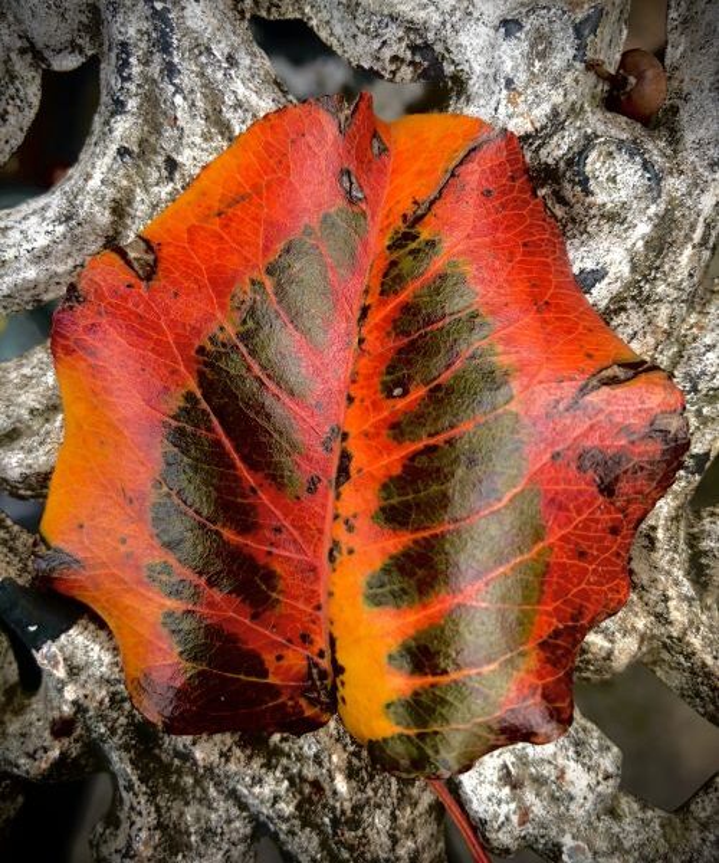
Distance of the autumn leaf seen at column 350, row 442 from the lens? around 9.9 centimeters
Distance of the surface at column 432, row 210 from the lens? around 10.2 centimeters
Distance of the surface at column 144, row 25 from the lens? around 13.2 centimeters
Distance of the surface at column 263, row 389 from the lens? around 10.0 centimeters
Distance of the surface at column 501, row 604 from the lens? around 9.6 centimeters
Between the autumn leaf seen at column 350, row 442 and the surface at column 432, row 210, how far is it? around 2.7 centimeters
